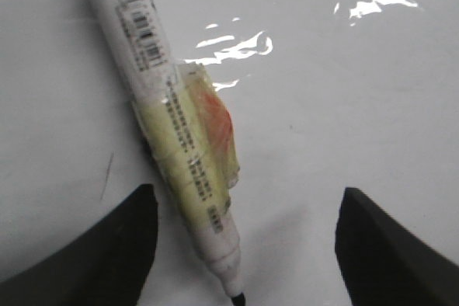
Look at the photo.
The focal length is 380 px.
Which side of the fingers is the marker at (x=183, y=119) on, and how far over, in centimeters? left 1.9 centimeters
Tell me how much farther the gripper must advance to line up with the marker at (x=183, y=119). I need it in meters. 0.006 meters
